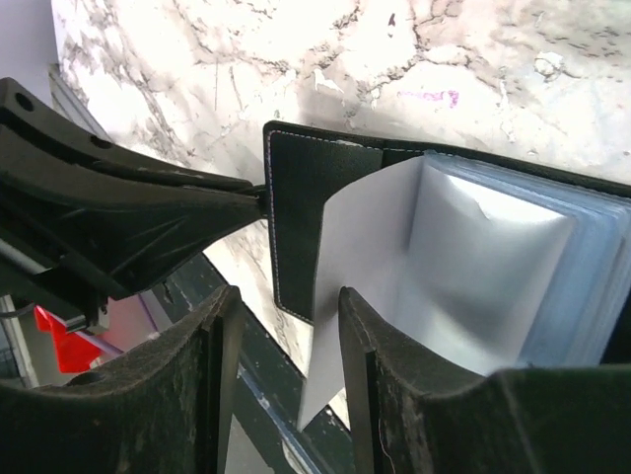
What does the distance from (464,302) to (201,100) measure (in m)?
0.22

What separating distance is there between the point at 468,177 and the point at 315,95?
0.09 metres

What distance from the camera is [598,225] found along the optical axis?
0.376 ft

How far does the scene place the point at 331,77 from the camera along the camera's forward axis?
7.62 inches

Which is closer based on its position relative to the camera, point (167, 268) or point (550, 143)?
point (550, 143)

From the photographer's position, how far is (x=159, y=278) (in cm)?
21.7

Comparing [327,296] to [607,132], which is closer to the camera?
[607,132]

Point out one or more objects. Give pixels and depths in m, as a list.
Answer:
- pale leaf (367, 257): 0.155 m

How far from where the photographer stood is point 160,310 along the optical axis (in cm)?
47.3

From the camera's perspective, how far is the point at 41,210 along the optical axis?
0.16 m

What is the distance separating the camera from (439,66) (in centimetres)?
15.3

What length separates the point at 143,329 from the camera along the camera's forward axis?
0.54 meters

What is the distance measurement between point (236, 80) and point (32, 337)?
2.44 meters

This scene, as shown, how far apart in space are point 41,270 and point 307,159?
4.56 inches

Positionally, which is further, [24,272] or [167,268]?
[167,268]

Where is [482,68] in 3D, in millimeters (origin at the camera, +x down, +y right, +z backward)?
(-55, 55, -142)

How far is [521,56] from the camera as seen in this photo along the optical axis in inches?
5.21

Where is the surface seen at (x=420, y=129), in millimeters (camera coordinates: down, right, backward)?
(-41, 40, -166)
